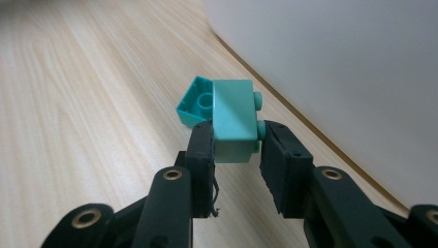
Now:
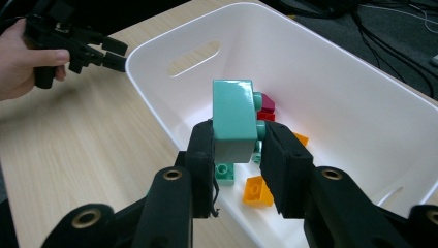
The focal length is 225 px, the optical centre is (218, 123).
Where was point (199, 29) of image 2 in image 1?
out of view
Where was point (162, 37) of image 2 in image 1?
out of view
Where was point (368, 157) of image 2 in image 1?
out of view
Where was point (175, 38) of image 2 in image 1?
out of view
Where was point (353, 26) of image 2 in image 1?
out of view
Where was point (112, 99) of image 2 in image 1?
out of view
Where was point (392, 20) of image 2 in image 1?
out of view
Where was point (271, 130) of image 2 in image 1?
on the gripper
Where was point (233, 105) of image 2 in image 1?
moved
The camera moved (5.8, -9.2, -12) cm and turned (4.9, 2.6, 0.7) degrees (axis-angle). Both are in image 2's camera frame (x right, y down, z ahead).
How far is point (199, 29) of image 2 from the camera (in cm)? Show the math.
Same point in image 1: out of view, so can't triangulate
Estimated depth ≈ 26.8 cm
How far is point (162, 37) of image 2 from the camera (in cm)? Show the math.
Same point in image 1: out of view, so can't triangulate
Estimated depth ≈ 24.4 cm
